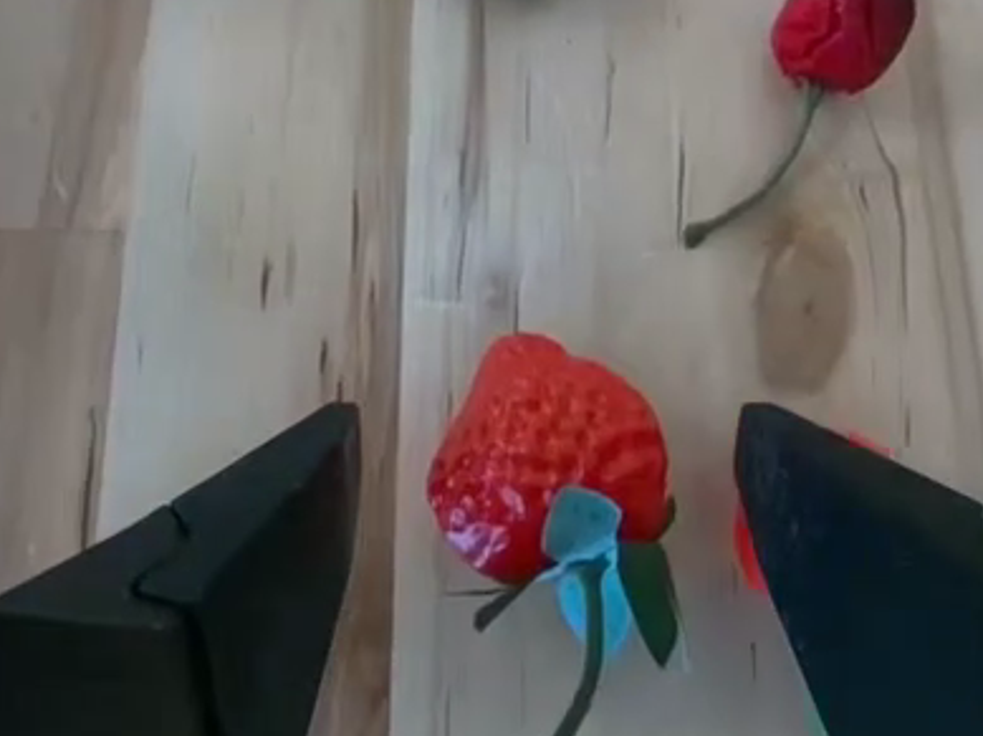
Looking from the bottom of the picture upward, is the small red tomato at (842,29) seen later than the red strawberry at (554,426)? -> Yes.
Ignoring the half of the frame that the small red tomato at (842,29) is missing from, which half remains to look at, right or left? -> Right.
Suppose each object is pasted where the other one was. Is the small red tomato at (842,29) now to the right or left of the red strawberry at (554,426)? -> Left.
